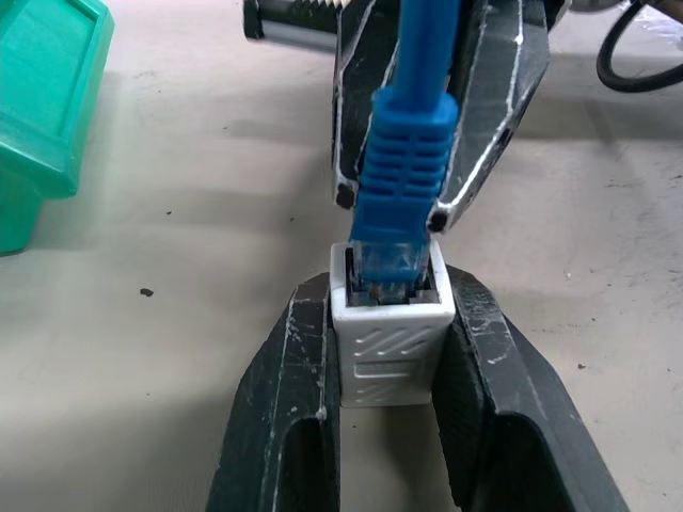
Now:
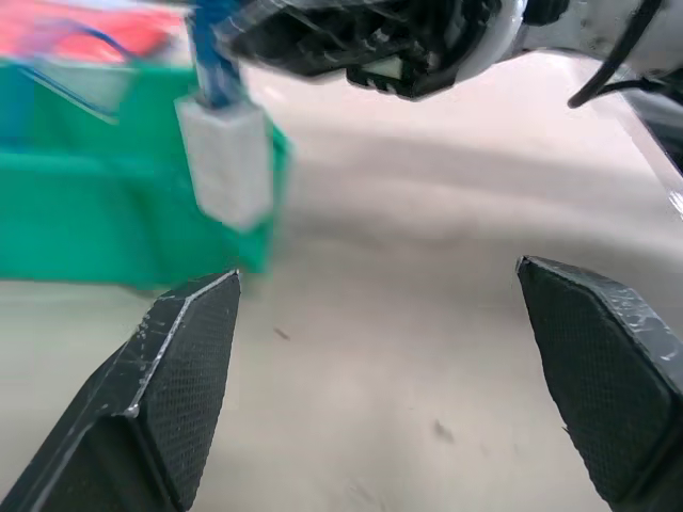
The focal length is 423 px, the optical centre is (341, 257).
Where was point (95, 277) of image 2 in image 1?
out of view
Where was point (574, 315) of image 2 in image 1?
on the gripper
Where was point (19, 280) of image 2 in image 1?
out of view
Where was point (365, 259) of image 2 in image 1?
[266, 159]
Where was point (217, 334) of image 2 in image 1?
on the gripper
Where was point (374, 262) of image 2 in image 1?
[280, 160]
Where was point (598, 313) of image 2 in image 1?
on the gripper
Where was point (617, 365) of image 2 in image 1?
on the gripper
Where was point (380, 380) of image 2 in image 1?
hidden
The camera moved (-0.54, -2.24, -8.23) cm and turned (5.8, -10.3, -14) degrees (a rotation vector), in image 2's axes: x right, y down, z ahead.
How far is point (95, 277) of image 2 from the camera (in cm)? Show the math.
Match in image 1: out of view, so can't triangulate
Depth ≈ 20.0 cm
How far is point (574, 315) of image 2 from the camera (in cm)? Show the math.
Match in image 1: it moves with the camera, so can't triangulate
Depth ≈ 7.7 cm
